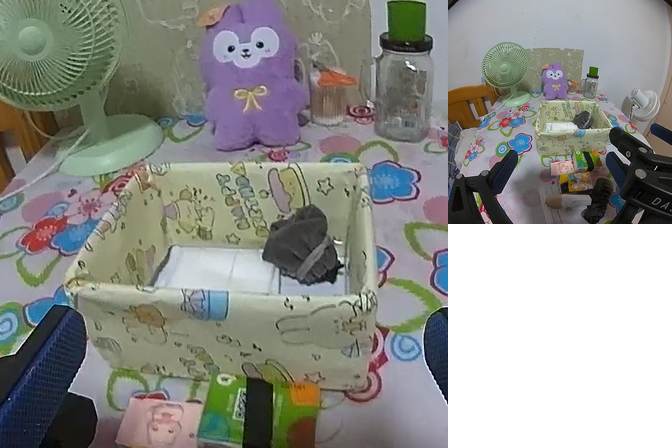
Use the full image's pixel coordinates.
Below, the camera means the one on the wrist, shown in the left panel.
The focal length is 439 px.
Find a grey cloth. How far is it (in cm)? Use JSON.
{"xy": [301, 243], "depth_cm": 34.5}
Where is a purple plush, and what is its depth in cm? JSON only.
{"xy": [254, 72], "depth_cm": 57.0}
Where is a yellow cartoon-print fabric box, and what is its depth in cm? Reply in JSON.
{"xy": [229, 328], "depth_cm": 25.1}
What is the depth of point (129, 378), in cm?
31.0
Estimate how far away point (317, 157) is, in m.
0.567
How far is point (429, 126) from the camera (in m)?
0.576
